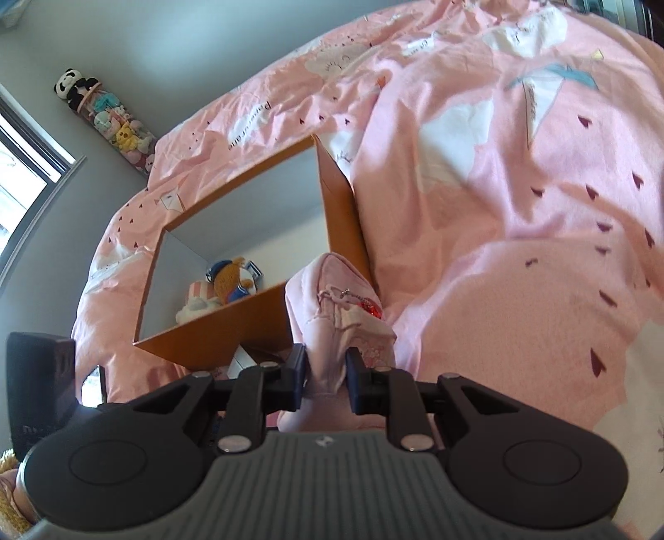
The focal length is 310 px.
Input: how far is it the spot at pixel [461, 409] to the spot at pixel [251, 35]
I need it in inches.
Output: 84.4in
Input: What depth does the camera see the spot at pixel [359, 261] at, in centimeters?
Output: 31.8cm
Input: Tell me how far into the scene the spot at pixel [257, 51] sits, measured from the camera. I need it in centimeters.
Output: 154.6cm
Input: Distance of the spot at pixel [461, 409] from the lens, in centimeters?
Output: 6.6cm
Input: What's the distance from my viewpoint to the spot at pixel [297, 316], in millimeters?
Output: 150mm
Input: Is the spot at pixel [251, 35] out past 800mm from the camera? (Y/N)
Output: Y
